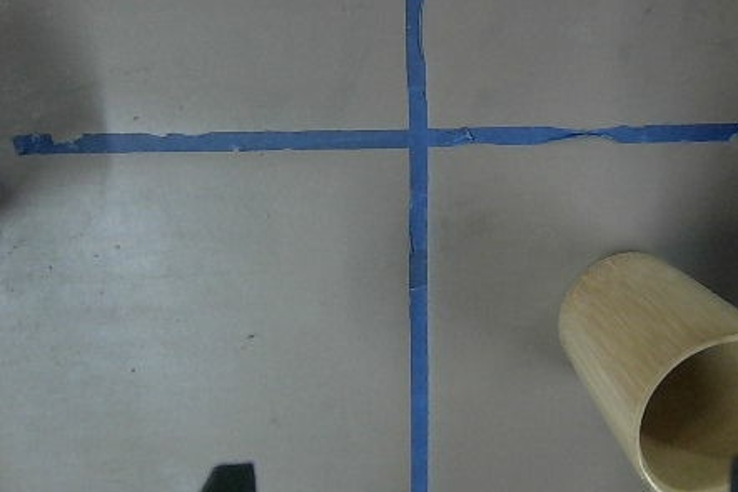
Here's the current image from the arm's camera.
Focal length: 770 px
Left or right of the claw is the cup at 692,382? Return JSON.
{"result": "right"}
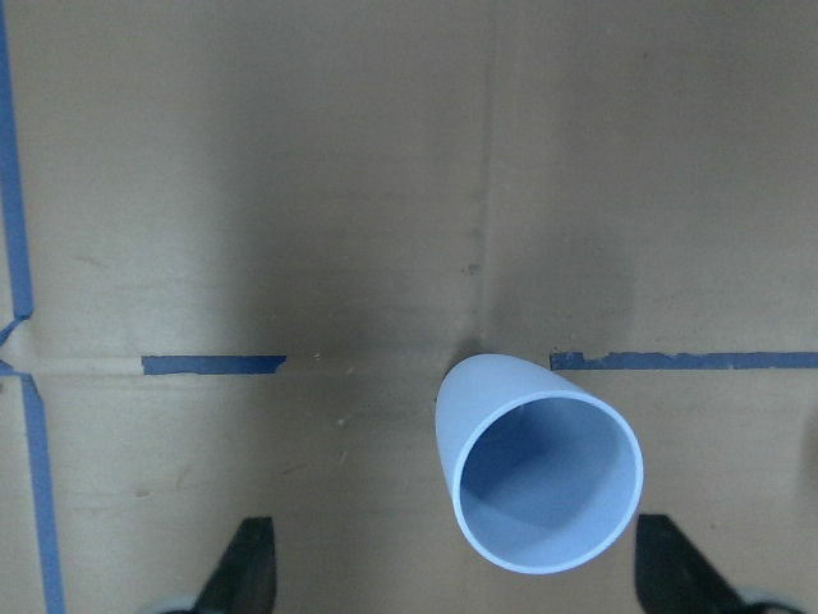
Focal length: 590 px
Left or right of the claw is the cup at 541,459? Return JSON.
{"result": "right"}
